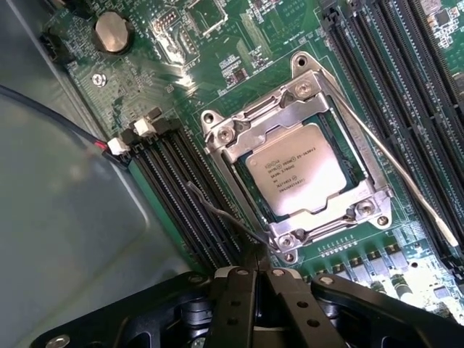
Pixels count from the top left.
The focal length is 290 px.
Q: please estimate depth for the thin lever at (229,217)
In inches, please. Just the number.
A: 6.8
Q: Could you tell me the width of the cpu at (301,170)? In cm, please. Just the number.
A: 4.4
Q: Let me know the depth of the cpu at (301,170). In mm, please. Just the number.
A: 150
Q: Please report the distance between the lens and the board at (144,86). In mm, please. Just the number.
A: 165
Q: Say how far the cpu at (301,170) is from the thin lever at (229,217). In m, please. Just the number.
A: 0.053
